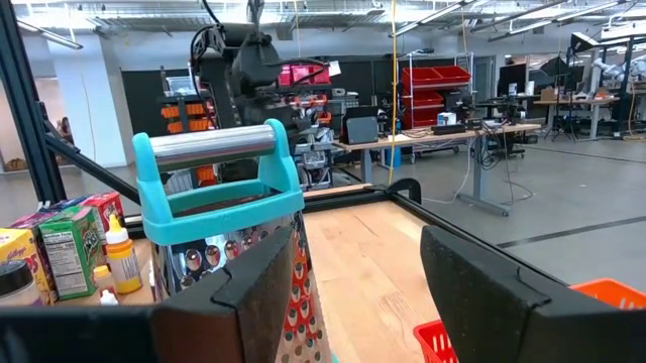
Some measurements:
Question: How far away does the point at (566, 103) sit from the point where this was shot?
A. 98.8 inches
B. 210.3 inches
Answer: B

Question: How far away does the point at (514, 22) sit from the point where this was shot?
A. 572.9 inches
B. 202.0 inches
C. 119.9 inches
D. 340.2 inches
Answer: B

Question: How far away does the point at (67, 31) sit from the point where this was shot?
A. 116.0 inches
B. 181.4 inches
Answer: B

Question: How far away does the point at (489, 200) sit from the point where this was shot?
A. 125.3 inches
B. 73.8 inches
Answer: A

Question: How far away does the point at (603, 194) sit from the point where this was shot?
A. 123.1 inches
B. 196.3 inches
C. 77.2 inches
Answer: A

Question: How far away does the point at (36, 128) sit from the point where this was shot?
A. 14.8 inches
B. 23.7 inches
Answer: B

